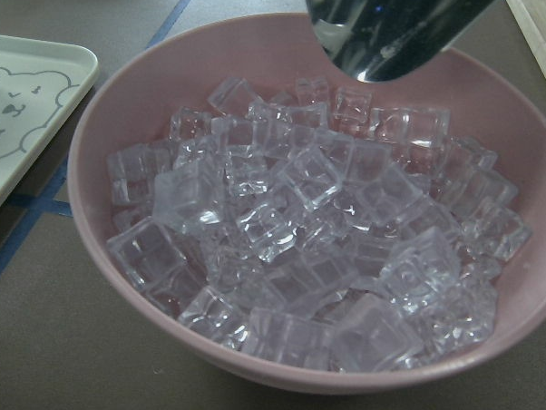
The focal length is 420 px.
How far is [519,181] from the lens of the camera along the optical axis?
193 mm

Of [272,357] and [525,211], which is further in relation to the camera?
[525,211]

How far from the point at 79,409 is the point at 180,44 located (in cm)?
18.4

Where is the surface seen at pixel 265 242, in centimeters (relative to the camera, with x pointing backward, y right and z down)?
(-18.7, -0.3, 1.7)

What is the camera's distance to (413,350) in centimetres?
14.4

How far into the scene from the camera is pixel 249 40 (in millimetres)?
239

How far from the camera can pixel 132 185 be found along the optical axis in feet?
0.617

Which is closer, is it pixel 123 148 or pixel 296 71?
pixel 123 148

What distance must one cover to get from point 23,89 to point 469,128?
32.2 cm

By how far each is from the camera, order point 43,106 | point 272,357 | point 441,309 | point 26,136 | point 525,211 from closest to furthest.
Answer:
point 272,357
point 441,309
point 525,211
point 26,136
point 43,106

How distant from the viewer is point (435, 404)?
0.651 ft

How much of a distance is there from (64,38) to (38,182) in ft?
0.582

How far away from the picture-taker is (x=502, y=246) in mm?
180

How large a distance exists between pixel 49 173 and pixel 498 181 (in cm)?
26.7

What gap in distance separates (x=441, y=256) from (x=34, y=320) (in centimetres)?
20.1

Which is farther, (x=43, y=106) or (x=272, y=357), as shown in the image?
(x=43, y=106)

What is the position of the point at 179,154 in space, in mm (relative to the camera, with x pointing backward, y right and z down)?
(-205, -45, -24)

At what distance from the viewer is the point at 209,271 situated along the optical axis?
6.60 inches

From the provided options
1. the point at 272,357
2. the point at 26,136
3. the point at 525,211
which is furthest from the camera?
the point at 26,136

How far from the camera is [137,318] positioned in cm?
21.9

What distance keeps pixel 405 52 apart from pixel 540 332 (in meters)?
0.166

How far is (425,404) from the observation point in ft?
0.651

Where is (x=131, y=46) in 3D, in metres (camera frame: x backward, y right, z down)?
(-0.380, -0.127, -0.141)
